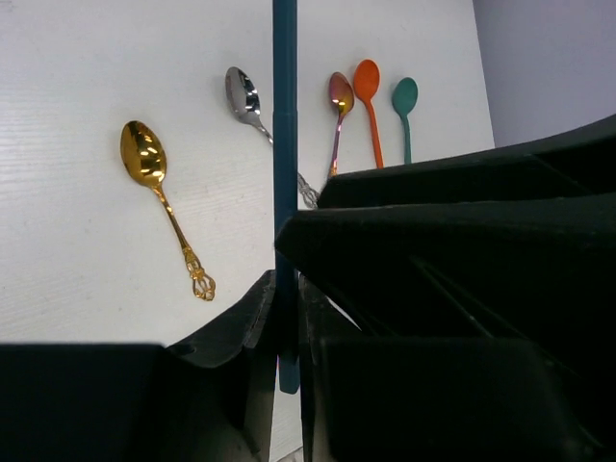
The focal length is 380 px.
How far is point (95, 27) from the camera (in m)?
0.296
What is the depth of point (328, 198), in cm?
11.6
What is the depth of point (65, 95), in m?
0.283
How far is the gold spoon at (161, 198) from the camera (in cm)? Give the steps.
True size: about 16.0 cm
Opposite edges: (129, 122), (205, 300)
Size in pixels = sqrt((205 - 129)^2 + (300 - 122)^2) = 194 px
Depth = focal length * true size / size in pixels = 380 * 16.0 / 194 = 31.3 cm
